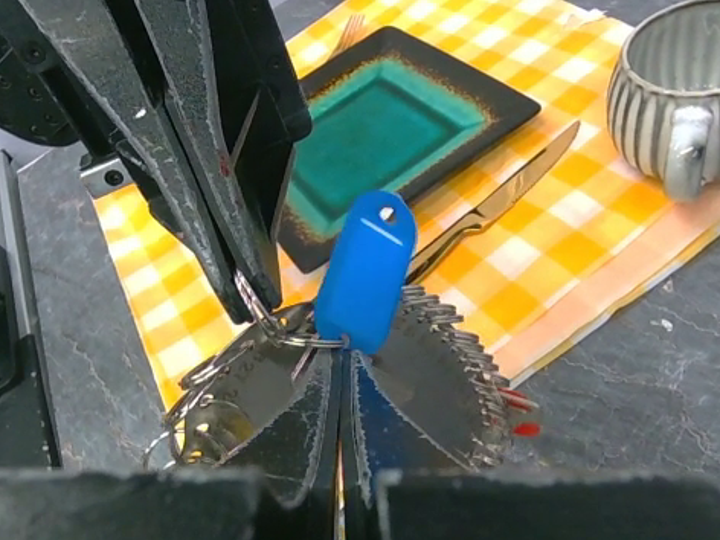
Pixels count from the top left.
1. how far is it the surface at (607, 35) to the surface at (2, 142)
The surface at (2, 142) lies at a distance from the surface at (607, 35) of about 69.2 centimeters.
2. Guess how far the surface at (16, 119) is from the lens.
From where the picture was taken, the surface at (16, 119) is about 26.4 centimeters away.
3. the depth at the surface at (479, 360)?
Relative to the camera, the surface at (479, 360) sits at a depth of 18.3 centimeters.
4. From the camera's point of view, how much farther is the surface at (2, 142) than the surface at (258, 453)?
In this image, the surface at (2, 142) is behind the surface at (258, 453) by roughly 64.8 centimeters.
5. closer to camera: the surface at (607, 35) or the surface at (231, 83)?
Between the surface at (231, 83) and the surface at (607, 35), the nearer to the camera turns out to be the surface at (231, 83).
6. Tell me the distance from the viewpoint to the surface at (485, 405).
From where the picture was taken, the surface at (485, 405) is about 17.3 centimeters away.
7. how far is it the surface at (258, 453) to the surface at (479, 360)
The surface at (258, 453) and the surface at (479, 360) are 11.1 centimeters apart.
